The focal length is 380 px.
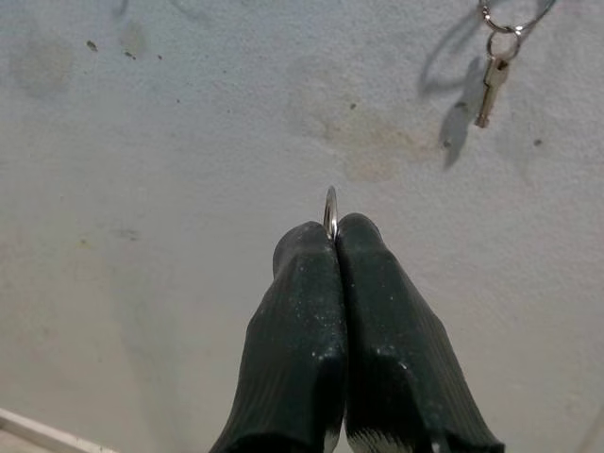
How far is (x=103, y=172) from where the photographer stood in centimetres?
36.2

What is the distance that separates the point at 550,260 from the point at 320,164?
176 mm

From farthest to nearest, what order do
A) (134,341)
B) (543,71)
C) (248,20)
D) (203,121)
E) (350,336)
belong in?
(134,341) → (203,121) → (248,20) → (543,71) → (350,336)

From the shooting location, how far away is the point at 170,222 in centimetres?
36.5

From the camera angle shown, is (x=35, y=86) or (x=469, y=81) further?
(x=35, y=86)

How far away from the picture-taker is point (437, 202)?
0.888 feet

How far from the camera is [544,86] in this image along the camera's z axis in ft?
0.708

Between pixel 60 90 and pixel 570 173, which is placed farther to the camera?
pixel 60 90

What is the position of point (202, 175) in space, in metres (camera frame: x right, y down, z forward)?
(-0.086, -0.040, 0.325)

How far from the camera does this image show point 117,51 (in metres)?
0.295

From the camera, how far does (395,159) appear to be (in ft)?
0.873

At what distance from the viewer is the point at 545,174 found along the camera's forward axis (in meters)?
0.238

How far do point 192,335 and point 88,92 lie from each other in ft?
0.908

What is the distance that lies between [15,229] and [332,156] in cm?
41.8

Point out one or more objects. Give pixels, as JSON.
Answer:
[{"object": "key ring", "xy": [331, 209]}]

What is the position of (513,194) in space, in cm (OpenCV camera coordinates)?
(14.0, -1.8, 25.1)

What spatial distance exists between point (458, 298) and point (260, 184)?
18.3cm

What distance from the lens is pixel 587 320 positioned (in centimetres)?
27.7
